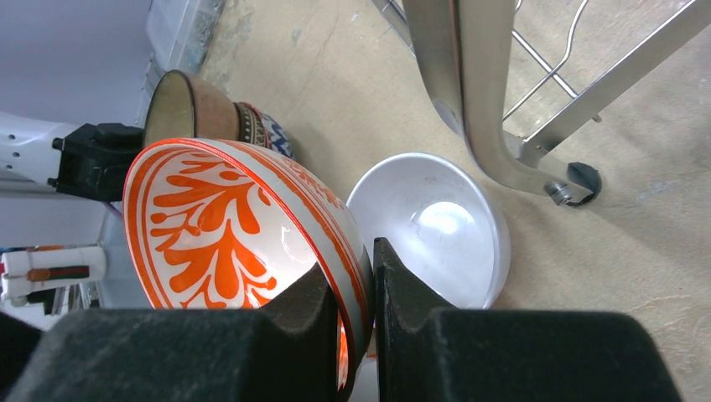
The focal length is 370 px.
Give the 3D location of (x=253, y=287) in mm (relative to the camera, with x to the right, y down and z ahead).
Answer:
(-53, 40, 178)

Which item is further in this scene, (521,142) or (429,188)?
(429,188)

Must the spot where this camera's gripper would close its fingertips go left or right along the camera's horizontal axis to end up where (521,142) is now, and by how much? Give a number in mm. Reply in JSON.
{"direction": "right", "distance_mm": 62}

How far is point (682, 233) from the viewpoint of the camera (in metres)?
0.168

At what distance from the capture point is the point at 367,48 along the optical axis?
0.306 metres

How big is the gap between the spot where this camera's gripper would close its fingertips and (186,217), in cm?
7.7

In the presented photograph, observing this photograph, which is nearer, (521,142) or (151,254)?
(521,142)

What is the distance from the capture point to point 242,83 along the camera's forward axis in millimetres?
443

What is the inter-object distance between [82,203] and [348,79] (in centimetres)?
80.5

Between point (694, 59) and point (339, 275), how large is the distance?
0.194 m

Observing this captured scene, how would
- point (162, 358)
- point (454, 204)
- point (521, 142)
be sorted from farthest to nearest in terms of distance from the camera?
point (454, 204)
point (521, 142)
point (162, 358)

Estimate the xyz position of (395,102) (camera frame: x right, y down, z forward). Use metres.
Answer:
(0.026, -0.081, 0.284)

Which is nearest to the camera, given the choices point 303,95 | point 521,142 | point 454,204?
point 521,142

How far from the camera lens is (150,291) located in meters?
0.160

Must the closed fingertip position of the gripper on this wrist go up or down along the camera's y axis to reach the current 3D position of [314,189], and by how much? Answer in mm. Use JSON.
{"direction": "up", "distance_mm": 21}

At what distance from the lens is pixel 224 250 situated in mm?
174

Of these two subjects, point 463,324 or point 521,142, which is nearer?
point 463,324

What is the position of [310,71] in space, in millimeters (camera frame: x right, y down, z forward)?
(-51, -133, 355)

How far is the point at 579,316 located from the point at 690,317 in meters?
0.189

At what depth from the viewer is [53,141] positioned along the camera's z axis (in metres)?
0.373

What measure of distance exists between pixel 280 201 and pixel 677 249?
0.608 ft

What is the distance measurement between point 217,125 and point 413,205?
0.517ft

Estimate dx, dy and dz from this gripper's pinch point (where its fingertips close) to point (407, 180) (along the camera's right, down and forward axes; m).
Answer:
(0.031, -0.032, 0.085)

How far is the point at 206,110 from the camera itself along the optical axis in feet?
0.881

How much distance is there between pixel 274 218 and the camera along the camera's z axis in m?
0.167

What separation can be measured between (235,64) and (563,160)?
40.5 cm

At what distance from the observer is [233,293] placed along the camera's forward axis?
17.6cm
